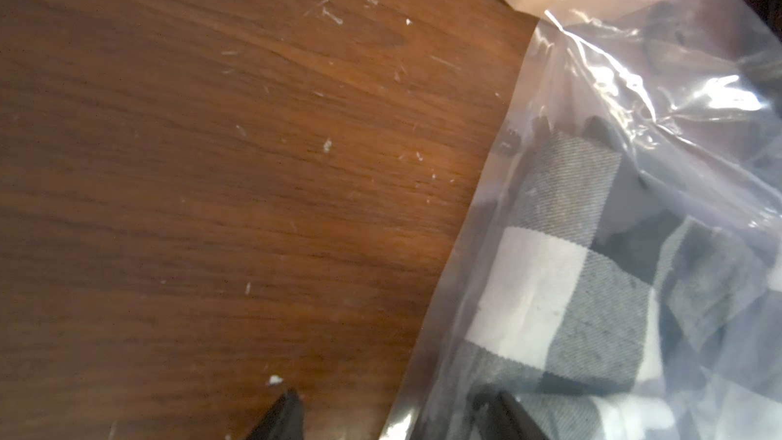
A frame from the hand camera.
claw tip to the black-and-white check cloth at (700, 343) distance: 122 mm
